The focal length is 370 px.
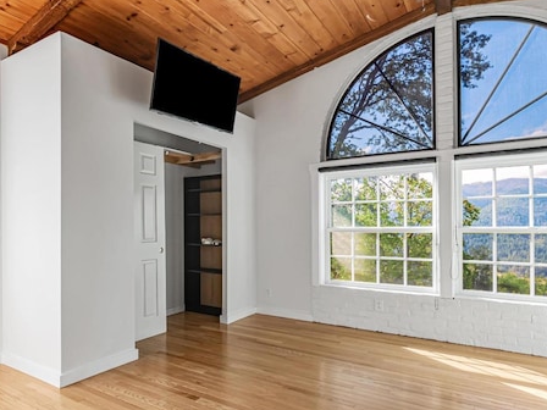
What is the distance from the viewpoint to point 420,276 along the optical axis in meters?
4.31

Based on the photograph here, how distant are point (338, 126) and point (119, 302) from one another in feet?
11.1

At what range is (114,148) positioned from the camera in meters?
3.34

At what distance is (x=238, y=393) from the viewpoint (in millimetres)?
2712

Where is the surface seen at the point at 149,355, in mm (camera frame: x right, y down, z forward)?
(-1217, 1479, 3470)

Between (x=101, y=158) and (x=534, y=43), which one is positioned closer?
(x=101, y=158)

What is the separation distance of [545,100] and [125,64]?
13.5 feet

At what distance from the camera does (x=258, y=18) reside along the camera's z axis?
3.97 meters

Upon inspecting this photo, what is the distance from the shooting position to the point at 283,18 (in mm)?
4071

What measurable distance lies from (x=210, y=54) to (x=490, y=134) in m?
3.20

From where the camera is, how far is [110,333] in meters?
3.18

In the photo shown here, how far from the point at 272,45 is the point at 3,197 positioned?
10.8 ft

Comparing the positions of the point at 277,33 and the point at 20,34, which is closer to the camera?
the point at 20,34

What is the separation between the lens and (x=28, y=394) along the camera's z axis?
2618 millimetres

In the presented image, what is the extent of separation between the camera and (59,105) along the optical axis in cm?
293

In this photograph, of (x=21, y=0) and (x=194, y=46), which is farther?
(x=194, y=46)

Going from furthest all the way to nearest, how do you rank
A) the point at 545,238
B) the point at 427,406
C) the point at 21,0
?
the point at 545,238, the point at 21,0, the point at 427,406

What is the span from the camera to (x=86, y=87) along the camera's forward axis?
10.3 ft

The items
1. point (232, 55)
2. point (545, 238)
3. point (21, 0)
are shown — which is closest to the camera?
point (21, 0)

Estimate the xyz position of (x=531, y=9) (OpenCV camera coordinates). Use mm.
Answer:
(2578, -1952, 3950)

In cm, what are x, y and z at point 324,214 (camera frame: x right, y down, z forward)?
(66, 13, 490)

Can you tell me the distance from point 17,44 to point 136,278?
2.49 m

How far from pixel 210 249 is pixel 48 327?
2.42 meters
